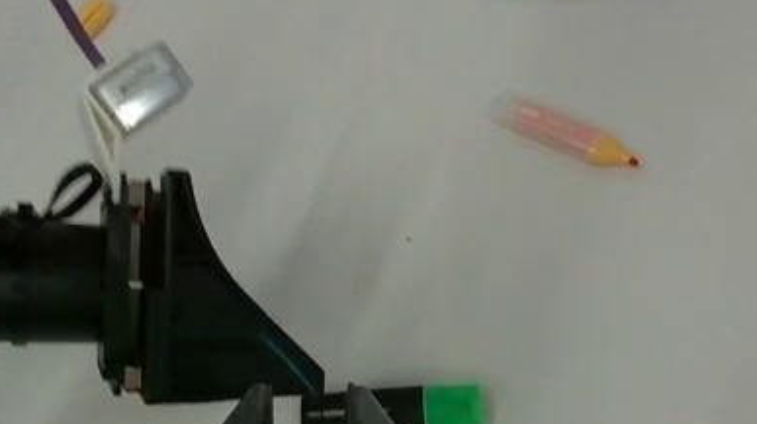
1. Which side of the bright green cap located at (450, 407) is its far side from the gripper, right or left, as the camera sees it?
right
2. If the gripper shifted slightly right, as seen from its camera, would its distance to the bright green cap located at (450, 407) become smaller or larger?
smaller
3. To drag the orange pen located at (525, 118) toward the centre of the photo, which way should it be pulled, left or right?
left
4. If the gripper swept sideways toward the orange pen located at (525, 118), which of its sides, left or right, would the gripper reach first, as seen from the camera?
left
